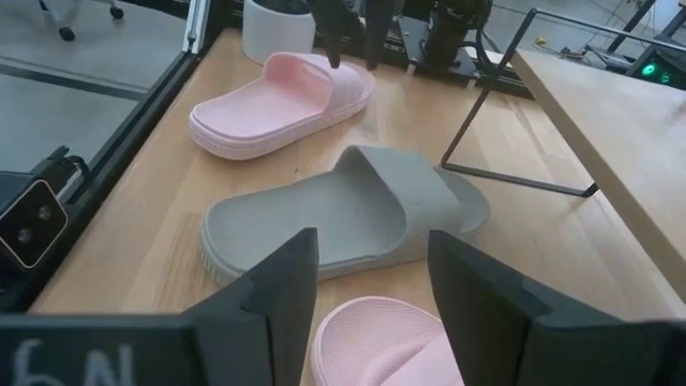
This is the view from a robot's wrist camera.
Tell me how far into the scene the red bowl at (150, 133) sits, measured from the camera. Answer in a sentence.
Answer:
I don't see the red bowl anywhere in the frame.
Of the spot at (450, 238) and the spot at (173, 184), is the latter farther from the camera?
Answer:
Yes.
Give a pixel on the grey-green slide, and its distance along the optical axis in centimeters.
Answer:
(343, 220), 28.8 cm
